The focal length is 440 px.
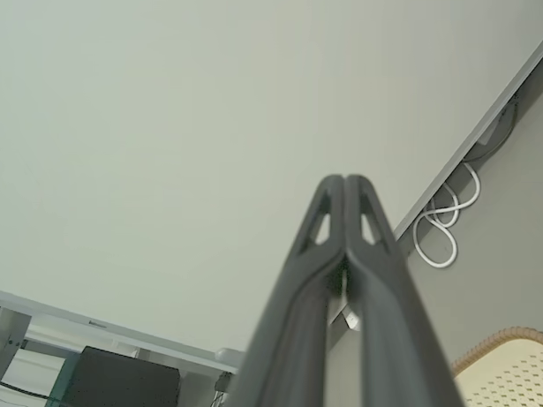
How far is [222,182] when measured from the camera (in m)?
0.760

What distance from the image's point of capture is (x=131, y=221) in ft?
2.645

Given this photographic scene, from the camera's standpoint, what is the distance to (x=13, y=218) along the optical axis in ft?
2.636

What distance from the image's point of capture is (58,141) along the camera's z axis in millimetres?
721

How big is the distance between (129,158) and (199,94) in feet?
0.526

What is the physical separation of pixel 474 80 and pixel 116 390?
2073mm

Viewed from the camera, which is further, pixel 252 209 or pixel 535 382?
pixel 252 209

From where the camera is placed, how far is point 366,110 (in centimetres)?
68.1

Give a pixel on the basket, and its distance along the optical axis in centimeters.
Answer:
(537, 398), 47.2 centimeters

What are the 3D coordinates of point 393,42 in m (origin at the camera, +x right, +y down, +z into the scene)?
(0.182, -0.244, 0.619)

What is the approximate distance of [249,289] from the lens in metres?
0.901

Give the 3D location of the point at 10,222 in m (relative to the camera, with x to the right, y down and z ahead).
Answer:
(-0.436, 0.029, 0.808)

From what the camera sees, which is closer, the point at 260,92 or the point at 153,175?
the point at 260,92

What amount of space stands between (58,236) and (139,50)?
376 millimetres

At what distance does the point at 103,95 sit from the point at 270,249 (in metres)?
0.387

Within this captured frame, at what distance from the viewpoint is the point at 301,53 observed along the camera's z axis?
0.632 meters

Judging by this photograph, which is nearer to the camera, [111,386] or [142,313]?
[142,313]

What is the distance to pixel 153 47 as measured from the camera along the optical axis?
63.3cm
